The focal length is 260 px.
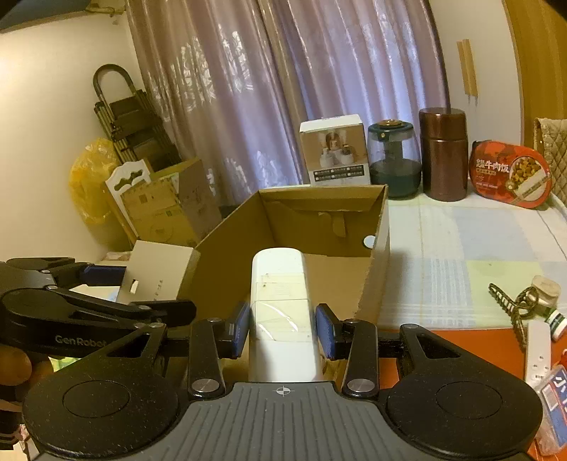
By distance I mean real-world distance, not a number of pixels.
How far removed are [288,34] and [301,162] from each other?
0.77 m

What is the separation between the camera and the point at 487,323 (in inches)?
9.89

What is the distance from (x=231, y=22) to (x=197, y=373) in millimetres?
1718

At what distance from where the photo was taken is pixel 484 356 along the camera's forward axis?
8.71 inches

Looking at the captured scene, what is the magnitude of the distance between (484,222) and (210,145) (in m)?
1.67

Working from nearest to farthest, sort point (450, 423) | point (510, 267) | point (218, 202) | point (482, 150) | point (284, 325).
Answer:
1. point (450, 423)
2. point (284, 325)
3. point (510, 267)
4. point (482, 150)
5. point (218, 202)

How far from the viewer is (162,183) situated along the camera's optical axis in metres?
1.07

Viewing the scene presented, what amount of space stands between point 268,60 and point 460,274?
1419mm

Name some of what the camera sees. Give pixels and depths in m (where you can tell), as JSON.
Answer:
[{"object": "hair clip", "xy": [524, 298]}, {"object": "white case", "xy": [281, 312], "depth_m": 0.138}, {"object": "table", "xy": [478, 248], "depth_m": 0.359}, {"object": "brown canister", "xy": [442, 152], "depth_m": 0.450}]

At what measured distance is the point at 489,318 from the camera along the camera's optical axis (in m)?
0.26

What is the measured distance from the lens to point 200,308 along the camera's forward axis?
330 millimetres

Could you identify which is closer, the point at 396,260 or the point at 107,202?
the point at 396,260

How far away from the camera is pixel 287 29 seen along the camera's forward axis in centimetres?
105.6

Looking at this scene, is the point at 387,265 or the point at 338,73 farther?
the point at 338,73

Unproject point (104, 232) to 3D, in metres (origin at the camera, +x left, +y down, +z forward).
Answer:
(1.119, -0.076, 1.386)

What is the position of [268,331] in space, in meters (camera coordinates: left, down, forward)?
(0.007, 0.044, 0.129)

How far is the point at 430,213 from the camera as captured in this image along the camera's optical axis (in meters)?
0.48

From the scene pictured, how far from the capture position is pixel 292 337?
126 millimetres
